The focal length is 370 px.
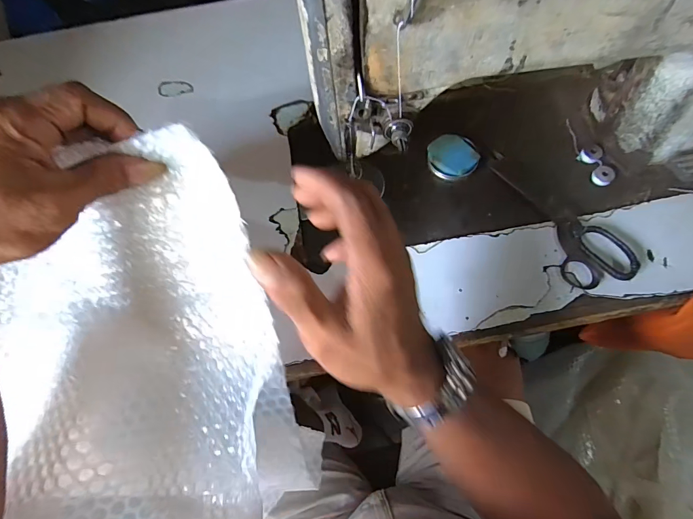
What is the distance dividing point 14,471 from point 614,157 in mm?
622

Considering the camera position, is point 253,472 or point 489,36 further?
point 253,472

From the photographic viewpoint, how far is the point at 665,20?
0.761 ft

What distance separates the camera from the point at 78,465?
10.91 inches

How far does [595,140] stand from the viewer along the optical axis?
1.323 ft

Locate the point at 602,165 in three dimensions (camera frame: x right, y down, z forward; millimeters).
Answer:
(282, -103, 396)

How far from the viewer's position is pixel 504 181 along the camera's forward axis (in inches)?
15.82

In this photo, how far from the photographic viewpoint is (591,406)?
79.8 centimetres

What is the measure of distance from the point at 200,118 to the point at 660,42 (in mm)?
478

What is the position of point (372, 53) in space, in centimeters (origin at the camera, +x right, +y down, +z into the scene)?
(1.7, -12.7, 23.1)

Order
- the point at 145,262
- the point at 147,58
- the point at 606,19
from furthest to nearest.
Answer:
the point at 147,58, the point at 145,262, the point at 606,19

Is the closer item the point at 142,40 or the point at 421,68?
the point at 421,68

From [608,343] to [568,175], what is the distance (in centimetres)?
24.9

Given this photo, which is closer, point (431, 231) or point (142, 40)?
point (431, 231)

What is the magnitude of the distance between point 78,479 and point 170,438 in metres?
0.062

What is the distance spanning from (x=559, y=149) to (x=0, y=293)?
1.795ft

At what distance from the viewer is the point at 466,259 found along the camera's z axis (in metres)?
0.370

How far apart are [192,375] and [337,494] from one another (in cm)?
30.8

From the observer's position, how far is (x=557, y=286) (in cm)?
35.1

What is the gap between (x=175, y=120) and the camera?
1.578 ft

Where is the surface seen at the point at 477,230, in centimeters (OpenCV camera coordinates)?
(14.0, -3.1, 38.9)

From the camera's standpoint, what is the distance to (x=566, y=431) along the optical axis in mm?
804

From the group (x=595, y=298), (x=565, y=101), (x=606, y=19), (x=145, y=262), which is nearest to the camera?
(x=606, y=19)
